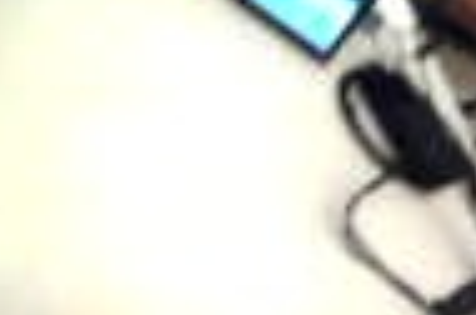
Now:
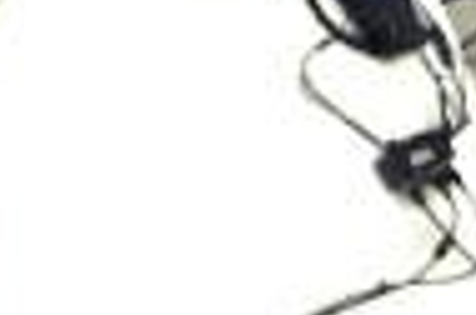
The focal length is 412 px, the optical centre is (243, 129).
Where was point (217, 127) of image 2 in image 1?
[240, 260]
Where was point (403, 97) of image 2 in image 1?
[440, 238]
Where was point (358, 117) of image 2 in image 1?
[393, 257]
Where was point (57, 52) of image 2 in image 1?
[39, 120]
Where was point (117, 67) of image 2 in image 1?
[116, 158]
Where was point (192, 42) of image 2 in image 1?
[213, 143]
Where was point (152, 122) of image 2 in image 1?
[157, 243]
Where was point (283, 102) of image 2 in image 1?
[316, 234]
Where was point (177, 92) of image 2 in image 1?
[192, 206]
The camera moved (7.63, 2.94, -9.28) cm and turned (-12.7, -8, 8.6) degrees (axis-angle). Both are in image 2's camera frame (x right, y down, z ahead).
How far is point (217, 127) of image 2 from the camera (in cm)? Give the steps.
Match in image 1: (240, 260)
Lens distortion: small
Corrected for the turn = (240, 260) rotated by (12.7, 8, -8.6) degrees = (309, 160)
Shift in x = 309 - 217 = 92 px
Pixels from centre = 309 - 243 = 66 px
Depth = (focal length · move right - pixels from centre · move ahead) / shift = (412 · 7.63 - 66 · (-9.28)) / 92 = (3143.56 - (-612.48)) / 92 = 3756.04 / 92 = 40.8 cm
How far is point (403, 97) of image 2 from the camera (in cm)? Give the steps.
Match in image 1: (440, 238)
Lens distortion: too large to triangulate
Estimated depth ≈ 46.8 cm
